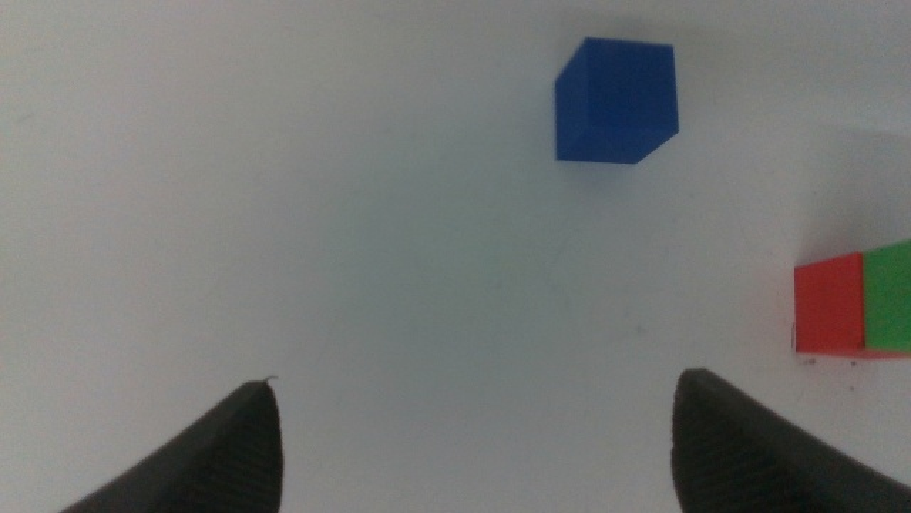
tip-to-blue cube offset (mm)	79 right, then 29 up, then 242 forward
